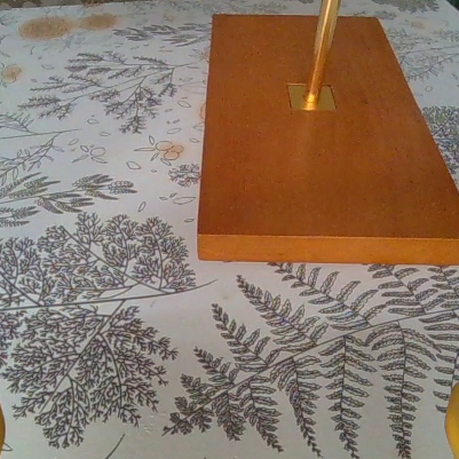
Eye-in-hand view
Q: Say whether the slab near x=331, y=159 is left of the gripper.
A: nope
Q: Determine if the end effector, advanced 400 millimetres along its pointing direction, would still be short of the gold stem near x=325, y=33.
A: nope
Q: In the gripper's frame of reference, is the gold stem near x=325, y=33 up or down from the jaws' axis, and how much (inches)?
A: You'd move 2.8 inches up.
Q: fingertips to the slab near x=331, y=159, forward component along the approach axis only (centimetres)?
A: Still 14.7 centimetres.
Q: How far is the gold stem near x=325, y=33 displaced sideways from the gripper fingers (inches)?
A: Maybe 2.1 inches to the right.
